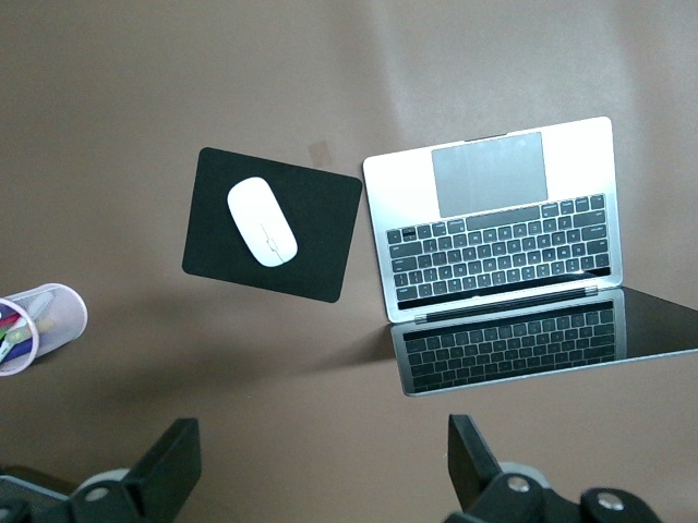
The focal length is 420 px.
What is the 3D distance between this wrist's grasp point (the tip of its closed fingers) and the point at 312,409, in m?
0.428

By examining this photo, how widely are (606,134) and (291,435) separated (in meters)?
0.555

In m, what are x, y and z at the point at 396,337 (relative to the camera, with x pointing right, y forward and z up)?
(0.052, 0.496, -0.083)

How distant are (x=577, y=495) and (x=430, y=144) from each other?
1.708 ft

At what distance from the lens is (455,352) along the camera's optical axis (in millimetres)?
422

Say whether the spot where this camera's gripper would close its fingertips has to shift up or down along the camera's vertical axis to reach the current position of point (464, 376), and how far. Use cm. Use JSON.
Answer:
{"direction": "down", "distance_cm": 3.3}

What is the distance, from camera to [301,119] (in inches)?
20.12

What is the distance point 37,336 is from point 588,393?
0.677m

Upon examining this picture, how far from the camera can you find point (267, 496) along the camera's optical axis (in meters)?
0.590

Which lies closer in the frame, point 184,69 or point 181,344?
point 184,69

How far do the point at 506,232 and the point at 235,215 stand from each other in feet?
1.092

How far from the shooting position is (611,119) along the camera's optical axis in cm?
50.5

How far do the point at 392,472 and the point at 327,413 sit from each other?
0.124 m

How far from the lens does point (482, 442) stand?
12.8cm

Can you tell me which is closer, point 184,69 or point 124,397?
point 184,69

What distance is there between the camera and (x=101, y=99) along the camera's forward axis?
511 millimetres

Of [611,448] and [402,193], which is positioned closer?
[402,193]

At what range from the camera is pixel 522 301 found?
0.538 metres

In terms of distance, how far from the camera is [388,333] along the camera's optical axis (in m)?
0.551

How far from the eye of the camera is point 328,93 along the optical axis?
506 mm

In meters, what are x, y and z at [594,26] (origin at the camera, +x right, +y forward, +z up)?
(0.284, 0.490, 0.280)

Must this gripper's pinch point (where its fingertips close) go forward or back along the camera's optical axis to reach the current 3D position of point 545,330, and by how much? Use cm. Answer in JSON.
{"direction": "forward", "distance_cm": 27.3}

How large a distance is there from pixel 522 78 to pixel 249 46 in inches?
12.92

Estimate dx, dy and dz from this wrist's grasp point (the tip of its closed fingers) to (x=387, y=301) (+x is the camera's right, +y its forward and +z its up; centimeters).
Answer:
(5.5, 37.3, 1.8)

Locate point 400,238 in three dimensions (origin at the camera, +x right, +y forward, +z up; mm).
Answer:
(60, 524, 35)
